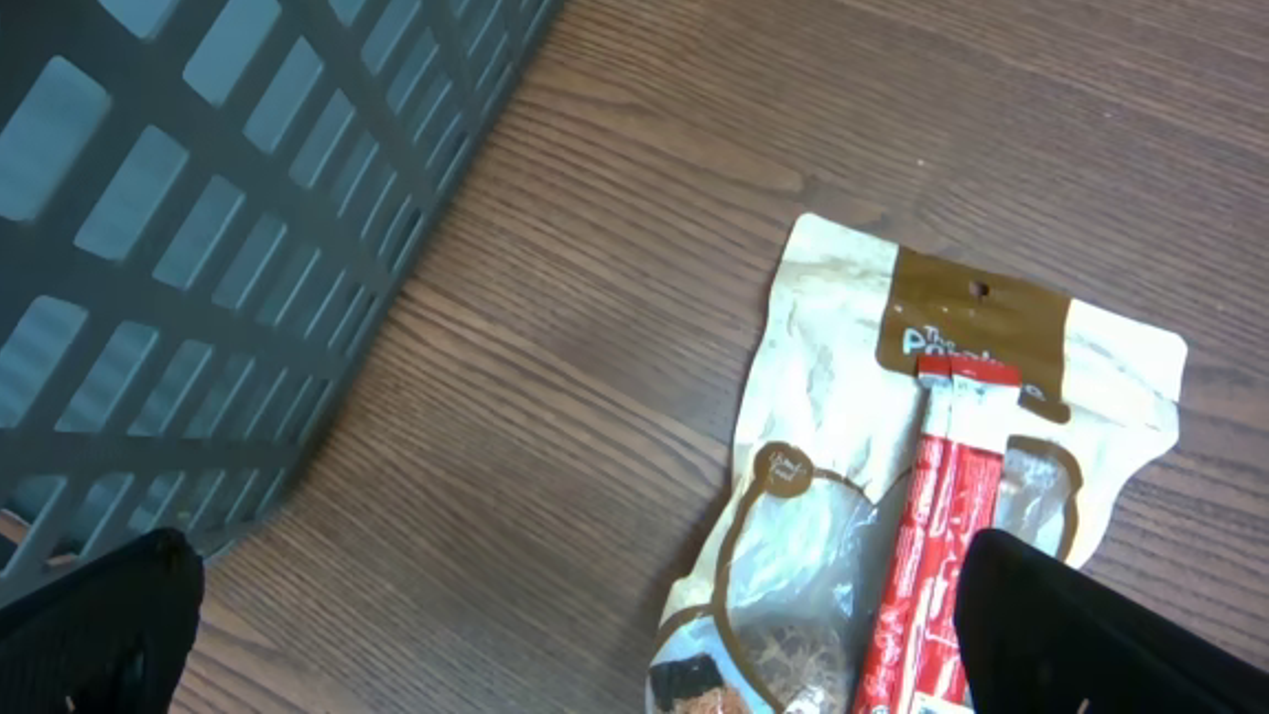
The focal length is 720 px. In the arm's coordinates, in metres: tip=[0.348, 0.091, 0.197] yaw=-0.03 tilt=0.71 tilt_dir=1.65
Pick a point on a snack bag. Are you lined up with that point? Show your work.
Snack bag: pixel (880, 305)
Spot straight below the gripper: (611, 528)
Error right in the image ≈ 0.111 m
Error up in the image ≈ 0.089 m
Image right, in the arm's axes = (cos(yaw), sin(yaw)) = (cos(-0.03), sin(-0.03)) = (1.000, -0.030)
Image up, in the arm's axes = (-sin(yaw), cos(yaw)) = (0.030, 1.000)
Move = error right × image right + error up × image up = 0.111 × (1.000, -0.030) + 0.089 × (0.030, 1.000) = (0.114, 0.086) m
Target = tip + move = (0.348, 0.091) + (0.114, 0.086) = (0.462, 0.177) m
Distance to move = √(0.114² + 0.086²) = 0.143 m
Lined up (within 0.02 m)? 0.143 ≥ 0.02, so no
